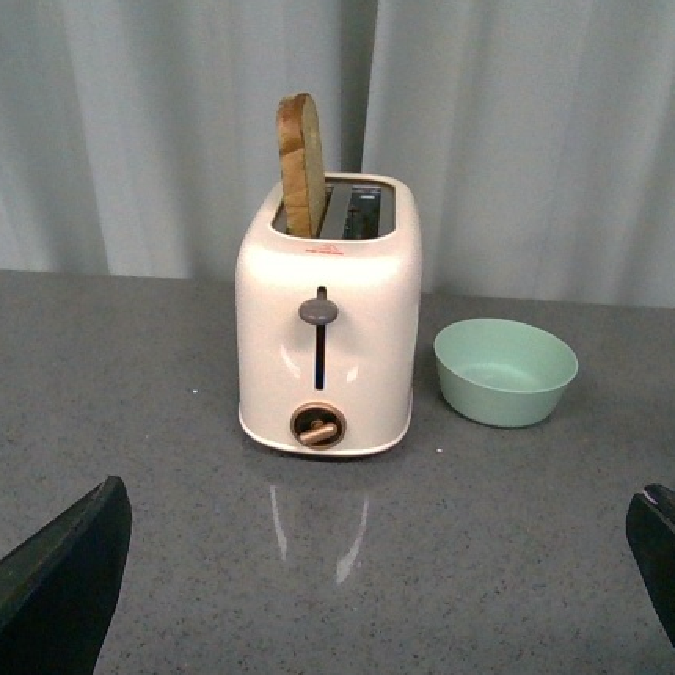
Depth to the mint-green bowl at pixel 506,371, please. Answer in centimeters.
58.1 cm

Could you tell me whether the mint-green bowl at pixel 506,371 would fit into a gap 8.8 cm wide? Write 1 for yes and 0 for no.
0

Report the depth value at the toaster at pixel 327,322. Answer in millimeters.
381 mm

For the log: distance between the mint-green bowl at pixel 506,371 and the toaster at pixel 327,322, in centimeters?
26.4 cm

